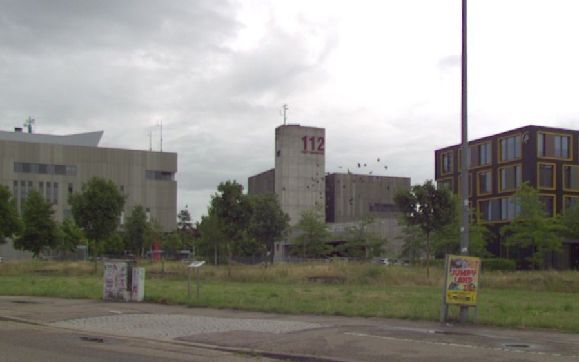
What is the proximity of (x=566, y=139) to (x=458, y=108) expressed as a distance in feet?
222

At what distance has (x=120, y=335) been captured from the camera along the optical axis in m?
11.8

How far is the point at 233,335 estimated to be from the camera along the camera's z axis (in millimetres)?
11044

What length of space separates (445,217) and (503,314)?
1537 centimetres

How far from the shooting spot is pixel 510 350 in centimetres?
834

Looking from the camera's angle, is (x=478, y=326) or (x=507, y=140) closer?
(x=478, y=326)

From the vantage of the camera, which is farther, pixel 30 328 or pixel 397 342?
pixel 30 328

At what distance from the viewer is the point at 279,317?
14.2 m

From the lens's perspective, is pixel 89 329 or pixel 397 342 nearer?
pixel 397 342

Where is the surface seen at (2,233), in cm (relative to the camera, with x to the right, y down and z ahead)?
(-2172, 397, 4912)

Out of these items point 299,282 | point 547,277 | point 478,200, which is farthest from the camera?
point 478,200

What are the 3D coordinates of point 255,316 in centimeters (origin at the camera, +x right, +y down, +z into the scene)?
(-79, 306, 1474)

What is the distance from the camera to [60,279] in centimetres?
4394

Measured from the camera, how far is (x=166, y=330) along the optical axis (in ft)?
40.9

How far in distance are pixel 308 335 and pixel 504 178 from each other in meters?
68.5

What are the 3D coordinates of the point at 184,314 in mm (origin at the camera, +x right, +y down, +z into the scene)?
(-2552, 3165, 15534)

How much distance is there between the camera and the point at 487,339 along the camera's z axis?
9.46 metres

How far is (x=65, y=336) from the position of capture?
39.8 ft

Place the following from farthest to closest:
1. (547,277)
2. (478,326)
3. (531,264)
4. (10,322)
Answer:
(531,264), (547,277), (10,322), (478,326)

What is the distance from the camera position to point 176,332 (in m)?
11.9

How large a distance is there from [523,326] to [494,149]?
68.2 m

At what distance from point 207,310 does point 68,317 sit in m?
3.29

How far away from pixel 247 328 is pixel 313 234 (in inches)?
2433
